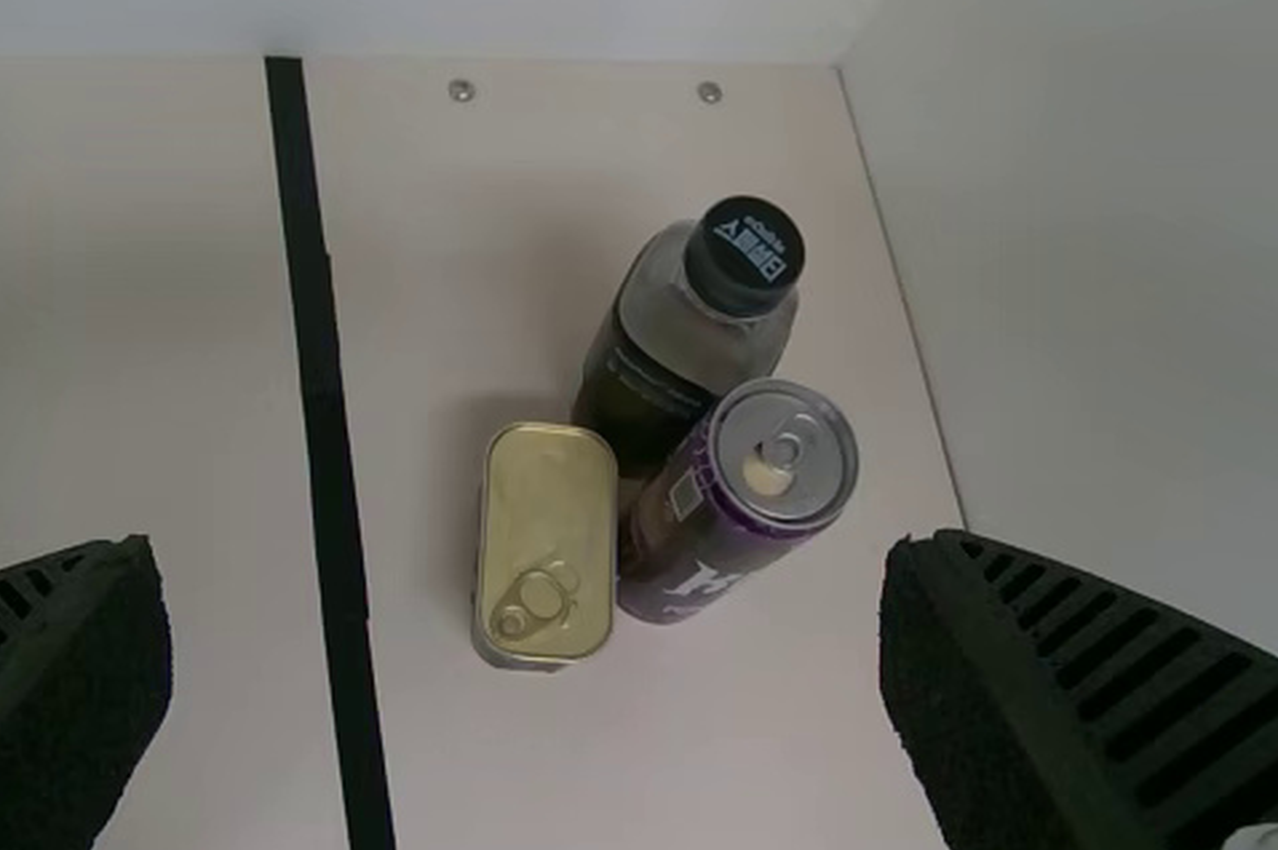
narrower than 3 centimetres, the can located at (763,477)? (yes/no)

no

